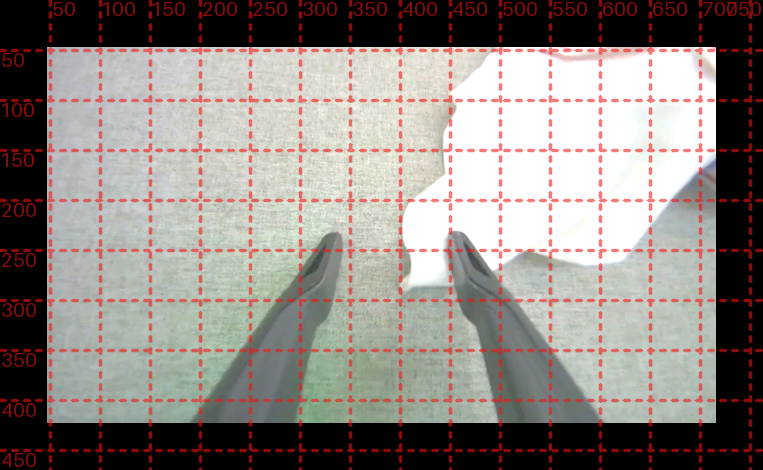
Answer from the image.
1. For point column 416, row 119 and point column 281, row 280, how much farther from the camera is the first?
26 millimetres
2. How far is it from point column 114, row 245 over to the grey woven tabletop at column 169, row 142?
47 millimetres
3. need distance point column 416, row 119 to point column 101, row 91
144 millimetres
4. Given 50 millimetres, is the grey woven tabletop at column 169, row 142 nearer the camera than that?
no
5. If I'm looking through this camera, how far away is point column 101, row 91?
115 millimetres
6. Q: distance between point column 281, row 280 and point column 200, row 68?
109 millimetres
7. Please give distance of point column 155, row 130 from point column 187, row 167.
24 millimetres
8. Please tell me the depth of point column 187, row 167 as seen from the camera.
111 millimetres
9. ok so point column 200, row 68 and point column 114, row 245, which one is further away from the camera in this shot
point column 200, row 68
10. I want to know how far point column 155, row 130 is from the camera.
114 millimetres
